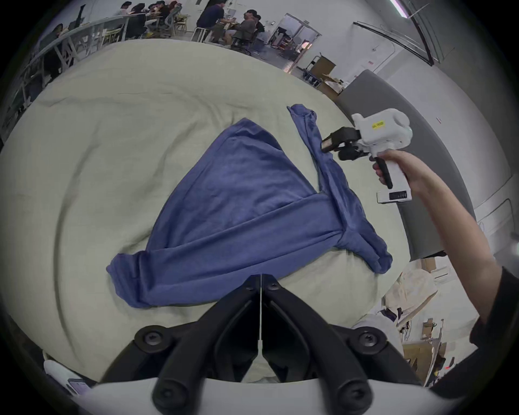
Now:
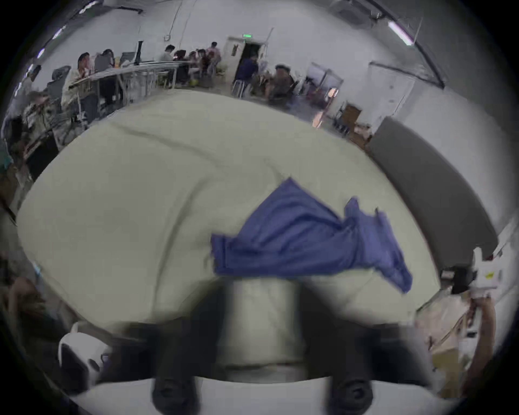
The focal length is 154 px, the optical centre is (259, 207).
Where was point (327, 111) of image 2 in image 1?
[298, 62]
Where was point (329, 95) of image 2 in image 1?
[302, 46]
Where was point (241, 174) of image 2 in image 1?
[156, 119]
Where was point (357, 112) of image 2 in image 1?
[330, 66]
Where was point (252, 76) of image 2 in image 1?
[216, 22]
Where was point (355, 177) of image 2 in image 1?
[326, 125]
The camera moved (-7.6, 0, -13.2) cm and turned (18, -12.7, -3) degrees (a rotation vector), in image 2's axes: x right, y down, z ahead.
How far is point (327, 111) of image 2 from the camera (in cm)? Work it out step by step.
Match in image 1: (298, 62)
Lens distortion: too large to triangulate
Estimated depth ≈ 584.3 cm
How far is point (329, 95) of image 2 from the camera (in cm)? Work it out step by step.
Match in image 1: (302, 46)
Lens distortion: too large to triangulate
Estimated depth ≈ 528.8 cm
